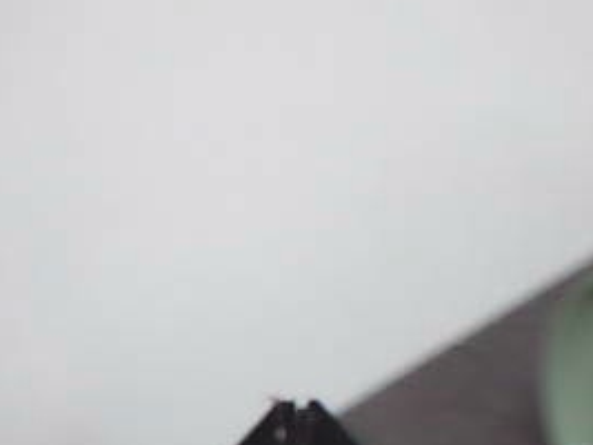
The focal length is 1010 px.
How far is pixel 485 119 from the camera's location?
2.949 ft

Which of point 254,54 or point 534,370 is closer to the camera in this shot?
point 254,54

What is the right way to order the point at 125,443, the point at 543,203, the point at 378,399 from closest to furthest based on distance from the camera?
the point at 125,443 → the point at 378,399 → the point at 543,203

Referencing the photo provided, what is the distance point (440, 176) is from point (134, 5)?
1.040ft

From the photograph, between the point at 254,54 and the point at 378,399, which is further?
the point at 378,399

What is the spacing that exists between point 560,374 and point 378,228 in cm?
24.6

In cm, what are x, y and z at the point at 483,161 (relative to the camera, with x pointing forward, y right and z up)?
(91.0, 16.8, 5.5)

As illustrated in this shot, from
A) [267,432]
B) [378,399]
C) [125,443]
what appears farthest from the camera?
[378,399]

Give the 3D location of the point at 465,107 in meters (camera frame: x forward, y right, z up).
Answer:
(0.885, 0.148, 0.100)

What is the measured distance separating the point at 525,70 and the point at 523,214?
0.447 ft

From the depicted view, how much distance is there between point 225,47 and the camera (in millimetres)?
766

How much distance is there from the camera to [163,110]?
2.479 feet

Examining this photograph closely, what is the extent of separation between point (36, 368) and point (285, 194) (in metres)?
0.237

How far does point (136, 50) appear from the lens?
735 mm

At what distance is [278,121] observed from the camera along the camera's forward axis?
803 mm

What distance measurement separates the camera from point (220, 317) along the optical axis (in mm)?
824

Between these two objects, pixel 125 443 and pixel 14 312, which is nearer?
pixel 14 312

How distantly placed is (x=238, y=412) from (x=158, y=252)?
16.8cm

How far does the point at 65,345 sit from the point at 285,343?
0.626 ft

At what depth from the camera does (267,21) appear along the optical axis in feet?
2.546

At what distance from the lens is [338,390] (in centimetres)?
90.1

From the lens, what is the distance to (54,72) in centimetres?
71.1

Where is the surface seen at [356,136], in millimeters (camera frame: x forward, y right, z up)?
(840, 50, 71)
